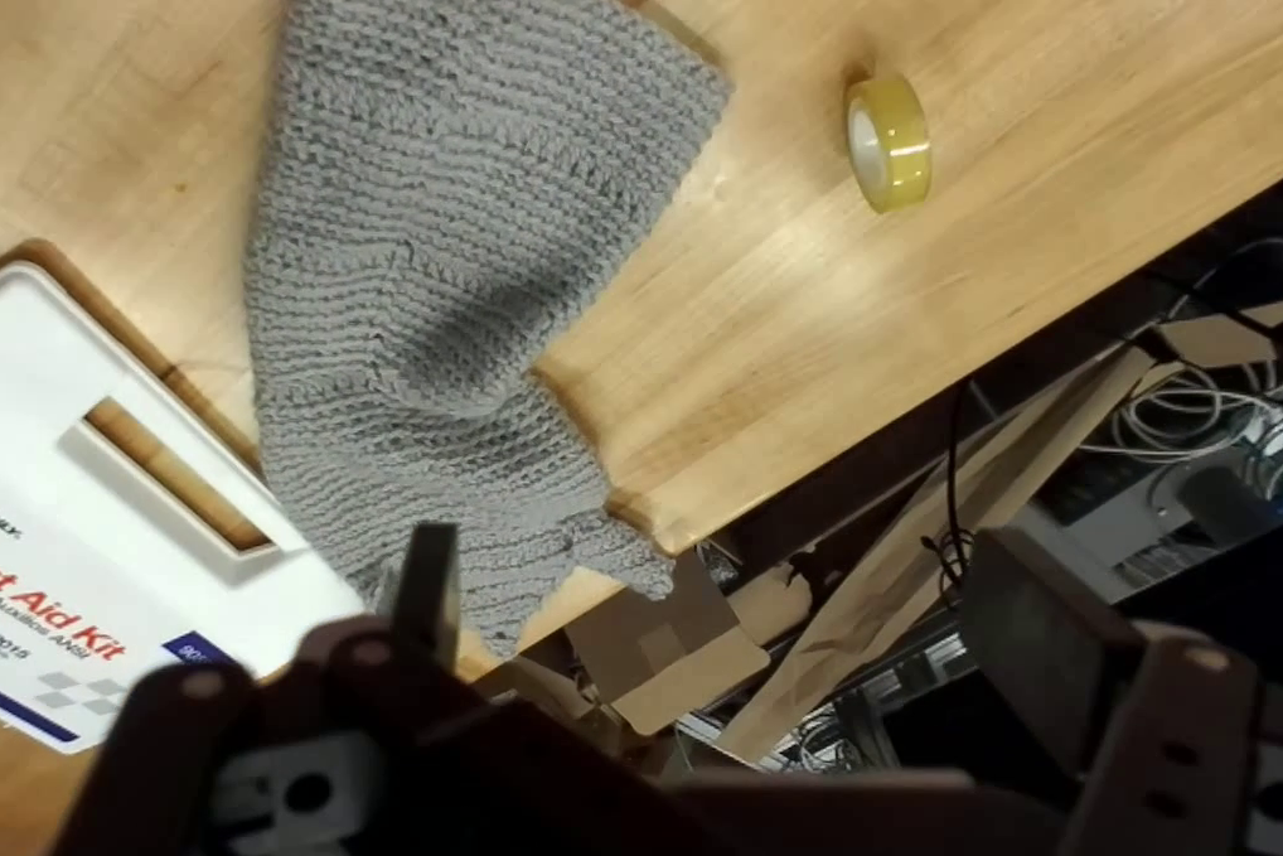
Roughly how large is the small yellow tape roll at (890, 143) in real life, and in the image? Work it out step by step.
Actual size ≈ 4.5 cm
Opposite edges: (878, 75), (899, 210)
Size in the image = √((899 - 878)² + (210 - 75)²) = 137 px
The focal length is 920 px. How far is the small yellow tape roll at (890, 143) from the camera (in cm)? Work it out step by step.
Depth = focal length · actual size / size in the image = 920 · 4.5 / 137 = 30.2 cm
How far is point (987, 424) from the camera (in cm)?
158.4
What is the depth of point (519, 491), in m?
0.40
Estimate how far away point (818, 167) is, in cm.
35.0
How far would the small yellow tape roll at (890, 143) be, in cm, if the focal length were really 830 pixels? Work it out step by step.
Depth = focal length · actual size / size in the image = 830 · 4.5 / 137 = 27.3 cm
